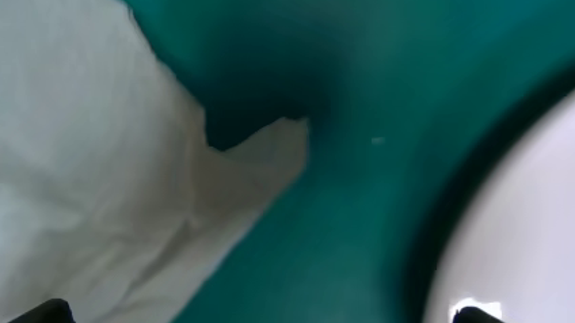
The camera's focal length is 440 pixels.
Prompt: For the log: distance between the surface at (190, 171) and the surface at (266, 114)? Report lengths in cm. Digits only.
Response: 3.1

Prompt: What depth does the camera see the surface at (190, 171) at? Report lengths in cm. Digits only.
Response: 14.2

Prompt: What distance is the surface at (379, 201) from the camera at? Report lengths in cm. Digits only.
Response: 14.5

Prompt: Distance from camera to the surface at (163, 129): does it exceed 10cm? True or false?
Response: True

